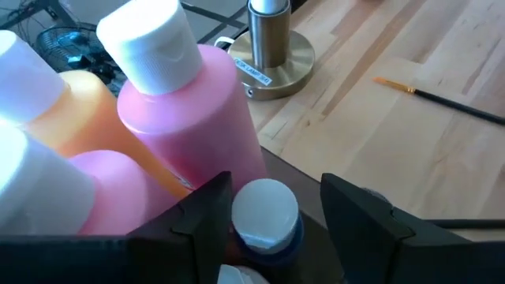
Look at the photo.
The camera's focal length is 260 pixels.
distance camera the small blue bottle at column 266, row 217
No need to be exact.
around 10 centimetres
